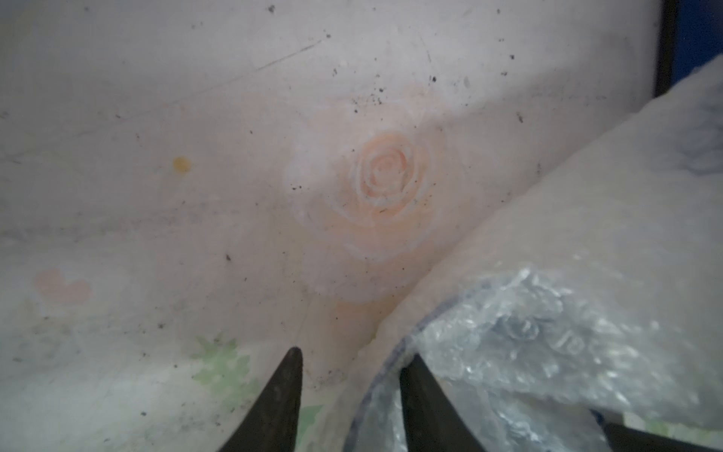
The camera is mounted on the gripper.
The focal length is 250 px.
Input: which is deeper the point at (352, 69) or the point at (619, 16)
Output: point at (619, 16)
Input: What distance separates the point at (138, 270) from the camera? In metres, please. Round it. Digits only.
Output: 0.10
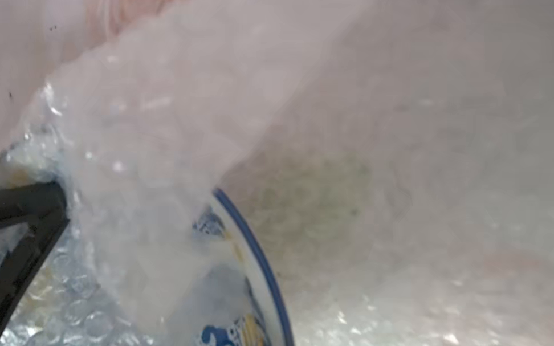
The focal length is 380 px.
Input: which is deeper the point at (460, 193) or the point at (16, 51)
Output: point at (16, 51)
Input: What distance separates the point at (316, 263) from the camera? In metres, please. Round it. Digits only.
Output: 0.14
